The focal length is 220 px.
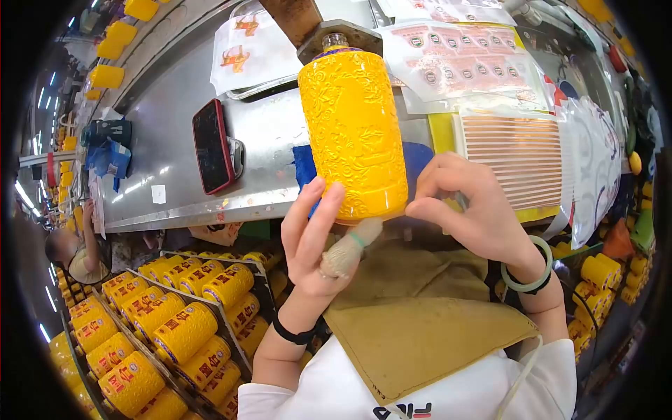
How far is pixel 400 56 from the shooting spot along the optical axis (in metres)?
0.247

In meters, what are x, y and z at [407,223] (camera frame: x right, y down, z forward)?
(0.089, 0.028, 0.286)

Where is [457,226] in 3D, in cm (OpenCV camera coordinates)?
(10.0, 2.0, 16.8)

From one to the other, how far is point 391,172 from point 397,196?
2.3 cm

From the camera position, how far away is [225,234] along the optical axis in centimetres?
64.5

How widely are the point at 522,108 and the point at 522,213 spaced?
16.7 cm

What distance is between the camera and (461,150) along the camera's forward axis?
247 millimetres

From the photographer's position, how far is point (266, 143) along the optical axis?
12.57 inches

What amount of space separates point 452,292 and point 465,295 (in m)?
0.029

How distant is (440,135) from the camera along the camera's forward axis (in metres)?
0.267

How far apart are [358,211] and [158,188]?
1.660ft

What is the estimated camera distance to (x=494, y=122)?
9.28 inches

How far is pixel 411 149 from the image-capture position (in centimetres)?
25.2

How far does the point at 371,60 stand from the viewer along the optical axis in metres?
0.153

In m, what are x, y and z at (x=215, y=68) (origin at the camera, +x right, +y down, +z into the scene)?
(-0.249, -0.261, 0.303)

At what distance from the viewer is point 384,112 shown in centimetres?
16.8

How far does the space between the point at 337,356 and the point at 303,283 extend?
101mm
